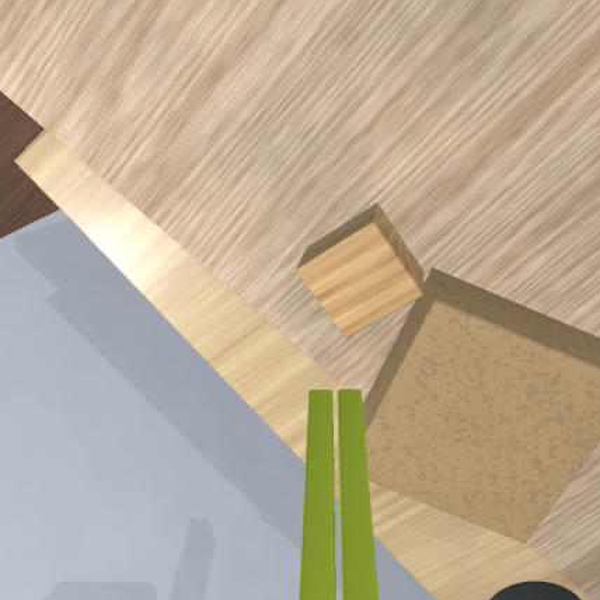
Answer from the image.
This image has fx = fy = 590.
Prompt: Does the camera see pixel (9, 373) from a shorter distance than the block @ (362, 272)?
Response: No.

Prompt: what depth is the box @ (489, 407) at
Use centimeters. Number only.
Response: 23

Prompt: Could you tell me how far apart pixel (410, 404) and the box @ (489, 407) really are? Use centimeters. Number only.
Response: 3

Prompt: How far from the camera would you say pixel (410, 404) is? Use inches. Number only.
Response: 9

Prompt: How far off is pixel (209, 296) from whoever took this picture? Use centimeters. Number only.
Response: 27

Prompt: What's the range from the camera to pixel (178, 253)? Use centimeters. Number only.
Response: 26

